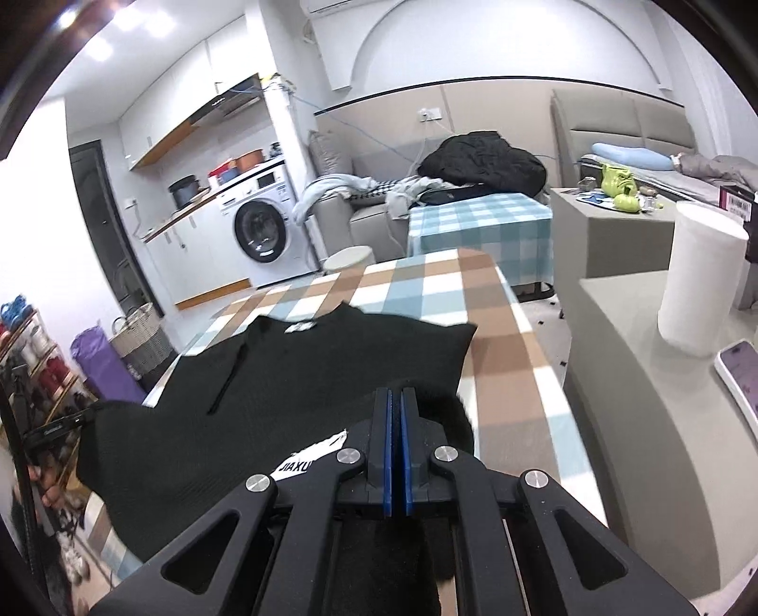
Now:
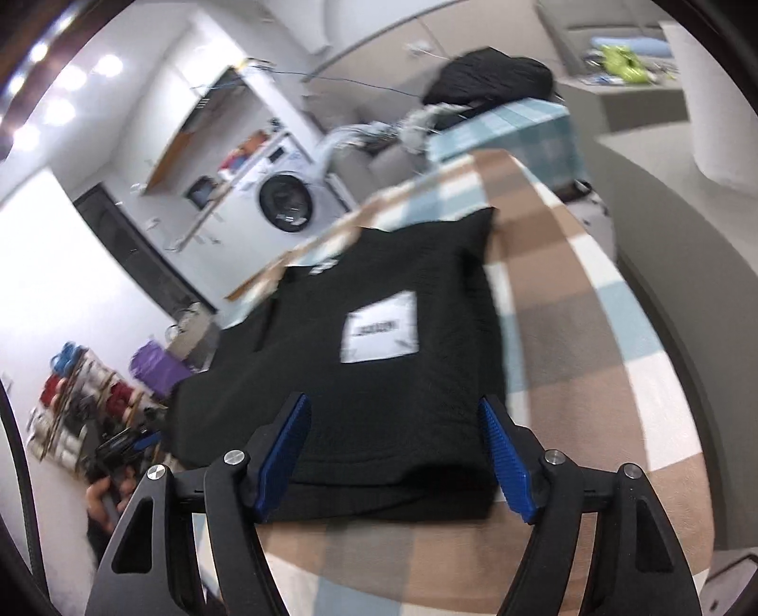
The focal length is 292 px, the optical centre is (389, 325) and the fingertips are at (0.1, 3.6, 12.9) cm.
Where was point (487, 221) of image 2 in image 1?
[466, 338]
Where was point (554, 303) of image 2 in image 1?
[511, 423]
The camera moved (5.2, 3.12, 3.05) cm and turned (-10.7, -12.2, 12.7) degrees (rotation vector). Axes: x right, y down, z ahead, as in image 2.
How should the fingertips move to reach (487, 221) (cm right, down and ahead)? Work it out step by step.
Match in image 1: (466, 338)
Lens distortion: too large to triangulate
Depth by eye: about 26.9 cm
Right of the camera: about 9.9 cm
Down from the camera: about -10.4 cm
From the fingertips = (right, down, depth) - fingertips = (9.9, -10.4, 26.9) - (0.1, 3.6, 12.9) = (9.8, -14.0, 14.0) cm
Between the fingers? no
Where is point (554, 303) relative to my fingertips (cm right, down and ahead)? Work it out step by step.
Match in image 1: (511, 423)
Lens distortion: large, but it mostly cancels out here
With the camera's turn undone = (511, 423) rotated by (10.7, 12.2, -12.7) degrees = (601, 336)
Disparity in x = 601 - 554 = 47 px
Pixels from centre = 601 - 389 = 212 px
Depth = (focal length * move right - pixels from centre * move ahead) / disparity = (292 * 5.2 - 212 * 3.05) / 47 = (1518.4 - 646.6) / 47 = 871.8 / 47 = 18.5 cm
Right of the camera: about 11.7 cm
Down from the camera: about -1.6 cm
From the fingertips = (right, down, depth) - fingertips = (11.7, -1.6, 18.5) - (0.1, 3.6, 12.9) = (11.6, -5.2, 5.6) cm
Between the fingers? no
